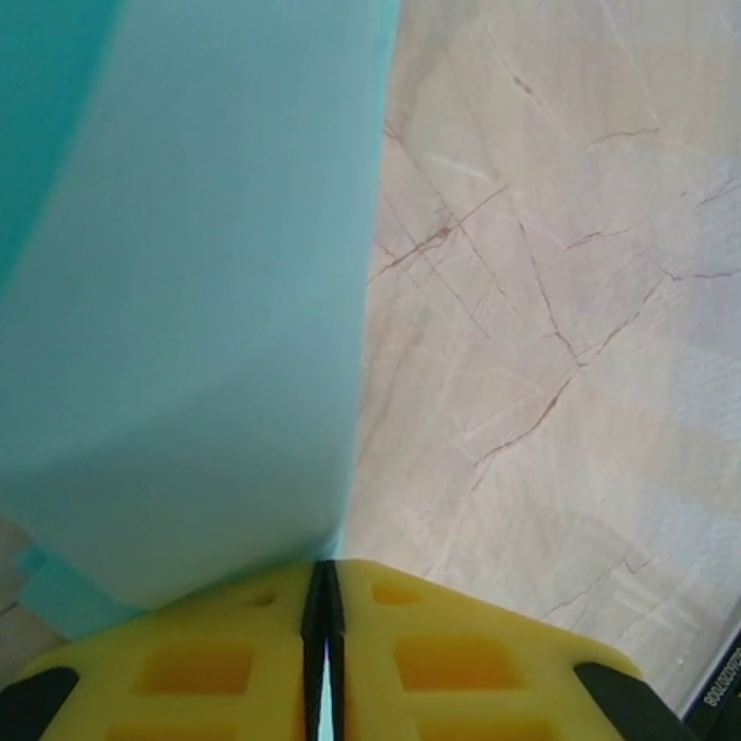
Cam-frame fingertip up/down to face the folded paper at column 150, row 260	Up.
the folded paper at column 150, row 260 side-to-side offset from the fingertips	0.016 metres to the left.
